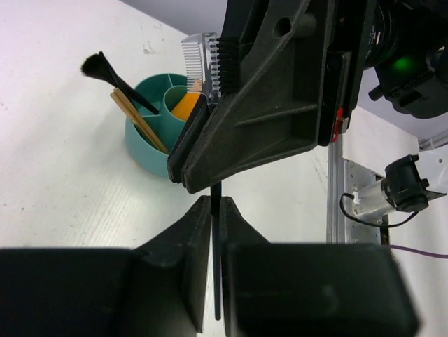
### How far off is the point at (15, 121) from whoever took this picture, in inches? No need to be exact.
15

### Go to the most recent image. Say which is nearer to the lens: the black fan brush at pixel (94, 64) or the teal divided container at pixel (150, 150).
black fan brush

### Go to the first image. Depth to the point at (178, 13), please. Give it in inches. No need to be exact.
24

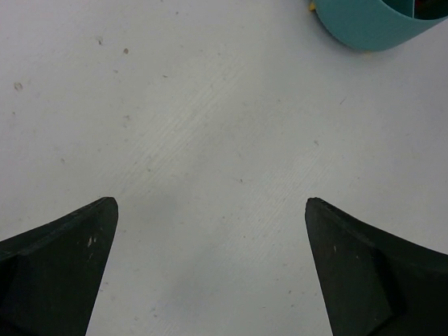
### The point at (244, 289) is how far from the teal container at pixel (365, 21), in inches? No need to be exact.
12

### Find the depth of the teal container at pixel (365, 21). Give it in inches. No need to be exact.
12

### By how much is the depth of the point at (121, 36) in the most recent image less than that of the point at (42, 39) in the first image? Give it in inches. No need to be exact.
5

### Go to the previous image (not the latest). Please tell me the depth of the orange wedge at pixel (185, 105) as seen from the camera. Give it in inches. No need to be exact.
15

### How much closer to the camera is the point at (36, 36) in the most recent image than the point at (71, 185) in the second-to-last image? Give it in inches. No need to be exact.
3

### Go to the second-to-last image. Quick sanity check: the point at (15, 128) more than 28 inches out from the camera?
No

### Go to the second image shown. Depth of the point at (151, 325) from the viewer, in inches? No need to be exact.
12

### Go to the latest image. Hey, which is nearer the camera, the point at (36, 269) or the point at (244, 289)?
point at (36, 269)

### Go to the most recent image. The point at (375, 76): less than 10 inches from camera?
No

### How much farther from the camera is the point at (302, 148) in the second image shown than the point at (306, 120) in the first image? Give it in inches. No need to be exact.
8

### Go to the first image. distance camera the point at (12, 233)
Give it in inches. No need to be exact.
13

